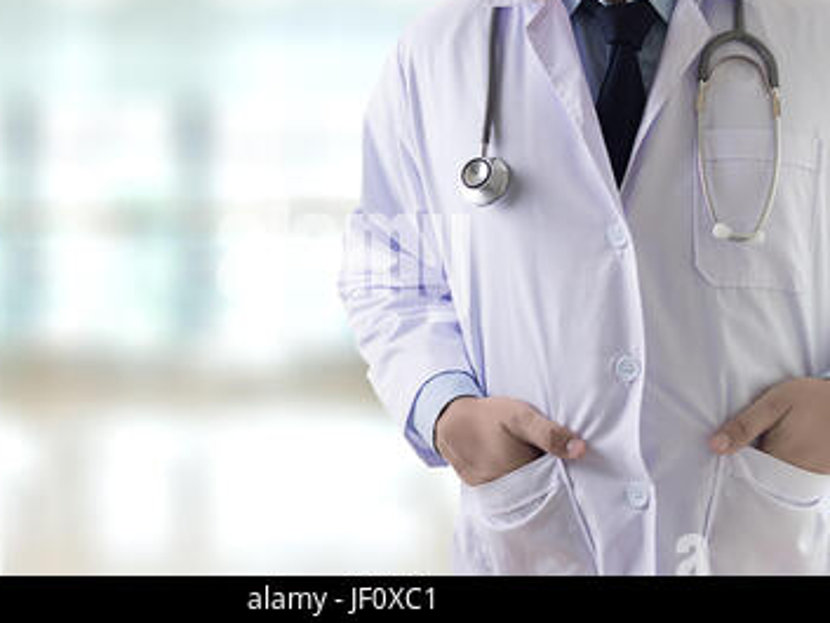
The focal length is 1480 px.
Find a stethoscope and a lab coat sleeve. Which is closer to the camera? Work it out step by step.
Stethoscope: at (497, 170), depth ≈ 137.4 cm
Lab coat sleeve: at (396, 264), depth ≈ 152.5 cm
Compare the depths: 137.4 < 152.5
Closer to the camera: stethoscope
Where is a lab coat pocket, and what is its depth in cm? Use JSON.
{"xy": [744, 210], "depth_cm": 135.1}
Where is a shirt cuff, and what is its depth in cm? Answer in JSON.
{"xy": [438, 403], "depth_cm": 143.0}
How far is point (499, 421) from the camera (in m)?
1.389
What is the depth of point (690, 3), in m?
1.397
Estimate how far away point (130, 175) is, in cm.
185.7
